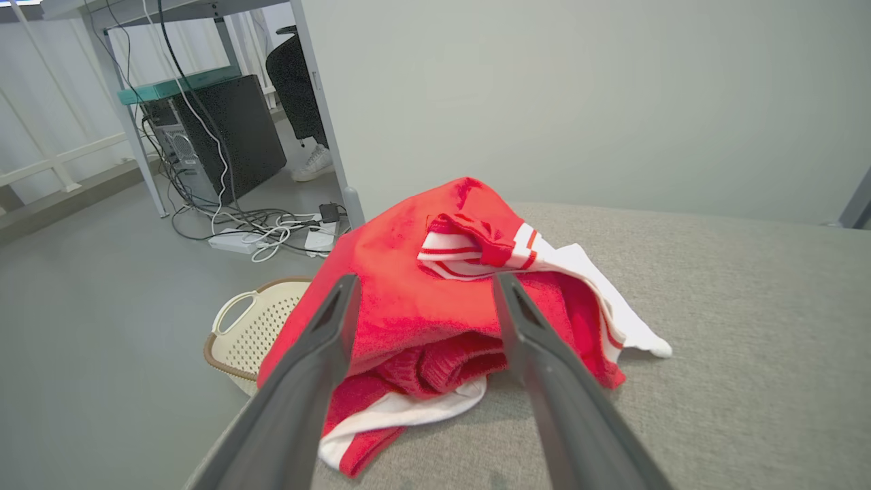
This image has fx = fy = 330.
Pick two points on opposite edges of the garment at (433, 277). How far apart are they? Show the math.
Physical size: about 14.5 cm
Edge pixels: (407, 199), (476, 402)
Apparent size = sqrt((476 - 407)^2 + (402 - 199)^2) = 214 px
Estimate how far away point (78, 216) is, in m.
1.468
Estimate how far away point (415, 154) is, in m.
0.729
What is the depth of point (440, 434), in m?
0.191
